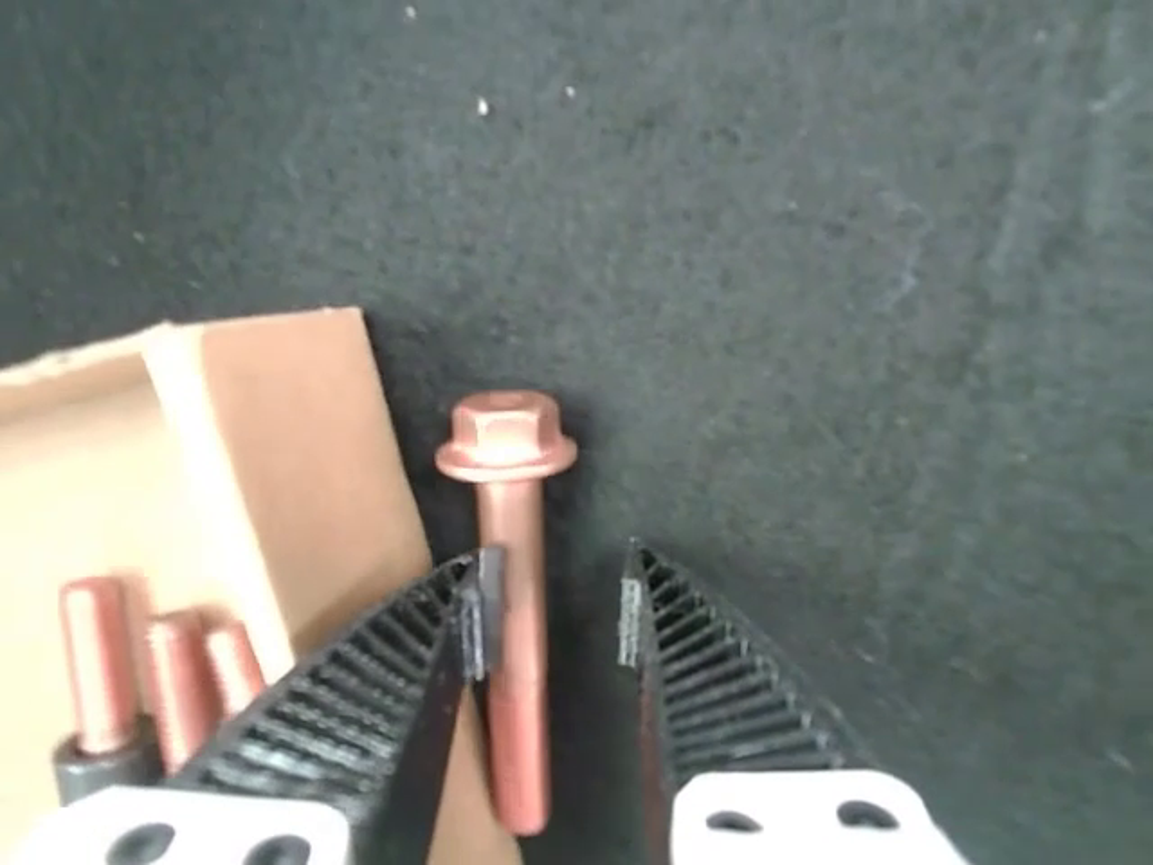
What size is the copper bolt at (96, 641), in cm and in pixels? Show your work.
Physical size ~ 3.8 cm
Endpoints: (89, 579), (110, 751)
Size in pixels = sqrt((110 - 89)**2 + (751 - 579)**2) = 173 px
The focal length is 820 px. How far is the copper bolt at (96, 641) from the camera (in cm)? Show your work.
Depth = focal length * physical size / size in pixels = 820 * 3.8 / 173 = 18.0 cm
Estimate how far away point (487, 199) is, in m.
0.138
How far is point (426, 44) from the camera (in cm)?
13.3
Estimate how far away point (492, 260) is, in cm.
14.0
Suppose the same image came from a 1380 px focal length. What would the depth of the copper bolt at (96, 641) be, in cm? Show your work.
Depth = focal length * physical size / size in pixels = 1380 * 3.8 / 173 = 30.3 cm
